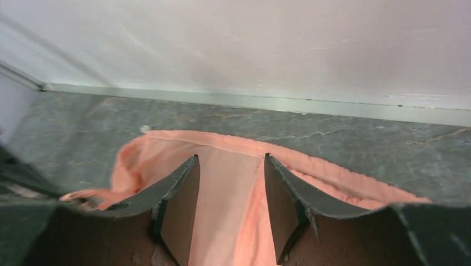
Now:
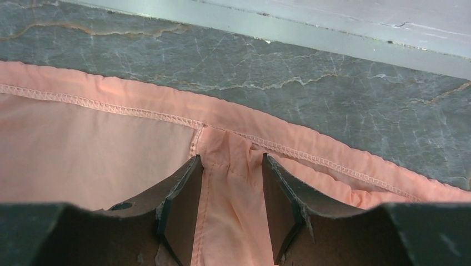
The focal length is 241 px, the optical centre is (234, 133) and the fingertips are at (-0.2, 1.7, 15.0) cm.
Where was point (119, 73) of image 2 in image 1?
[232, 133]
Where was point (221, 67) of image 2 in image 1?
[277, 128]
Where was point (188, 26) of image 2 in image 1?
[264, 110]
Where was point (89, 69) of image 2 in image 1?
[220, 132]
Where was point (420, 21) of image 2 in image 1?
[406, 91]
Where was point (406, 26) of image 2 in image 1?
[399, 95]
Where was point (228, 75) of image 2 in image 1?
[280, 132]
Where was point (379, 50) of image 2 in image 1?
[381, 111]
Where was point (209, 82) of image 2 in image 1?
[271, 135]
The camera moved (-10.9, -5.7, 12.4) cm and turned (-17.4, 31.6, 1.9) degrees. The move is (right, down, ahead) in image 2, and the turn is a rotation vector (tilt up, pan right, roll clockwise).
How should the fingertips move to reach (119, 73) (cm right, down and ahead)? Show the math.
Same point in image 1: (232, 133)
Lens distortion: small
With the camera's turn undone = (232, 133) rotated by (17.4, -31.6, -1.9) degrees = (76, 51)
Shift in x = 76 - 119 = -43 px
Pixels from centre = 76 - 234 = -158 px
Depth = (focal length * move right - pixels from centre * move ahead) / shift = (241 * (-10.9) - (-158) * 12.4) / (-43) = (-2626.9 - (-1959.2)) / (-43) = -667.7 / (-43) = 15.5 cm
Right of the camera = (x - centre x) * depth / focal length = (119 - 234) * 15.5 / 241 = -7.4 cm
Down from the camera = (y - centre y) * depth / focal length = (73 - 133) * 15.5 / 241 = -3.9 cm
Offset = (right, down, depth) - fingertips = (-7.4, -3.9, 15.5) - (-0.2, 1.7, 15.0) = (-7.2, -5.6, 0.5) cm
Between the fingers? no
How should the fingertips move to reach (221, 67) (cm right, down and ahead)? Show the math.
Same point in image 1: (277, 128)
Lens distortion: small
With the camera's turn undone = (277, 128) rotated by (17.4, -31.6, -1.9) degrees = (135, 48)
Shift in x = 135 - 221 = -86 px
Pixels from centre = 135 - 234 = -99 px
Depth = (focal length * move right - pixels from centre * move ahead) / shift = (241 * (-10.9) - (-99) * 12.4) / (-86) = (-2626.9 - (-1227.6)) / (-86) = -1399.3 / (-86) = 16.3 cm
Right of the camera = (x - centre x) * depth / focal length = (221 - 234) * 16.3 / 241 = -0.9 cm
Down from the camera = (y - centre y) * depth / focal length = (67 - 133) * 16.3 / 241 = -4.5 cm
Offset = (right, down, depth) - fingertips = (-0.9, -4.5, 16.3) - (-0.2, 1.7, 15.0) = (-0.7, -6.2, 1.3) cm
Between the fingers? no
